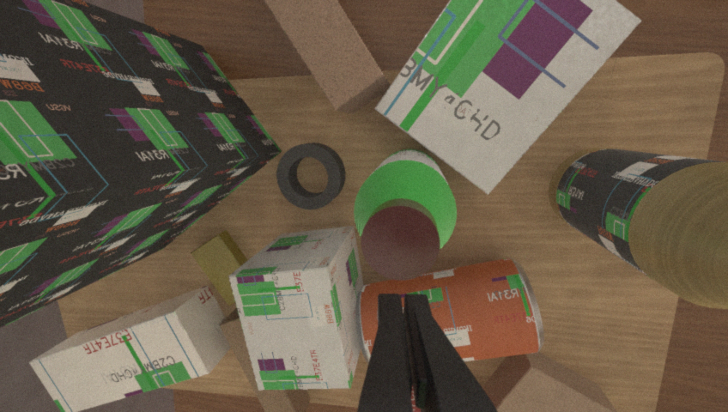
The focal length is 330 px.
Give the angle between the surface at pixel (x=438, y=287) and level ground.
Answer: 67°
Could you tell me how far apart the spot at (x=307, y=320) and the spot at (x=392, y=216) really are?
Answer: 11.8 cm
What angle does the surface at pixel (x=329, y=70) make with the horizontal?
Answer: 0°
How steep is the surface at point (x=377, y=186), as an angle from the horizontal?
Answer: 66°
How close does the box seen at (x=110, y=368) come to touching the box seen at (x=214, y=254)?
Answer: 1.7 cm
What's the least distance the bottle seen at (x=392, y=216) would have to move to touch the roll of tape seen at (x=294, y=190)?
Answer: 2.6 cm
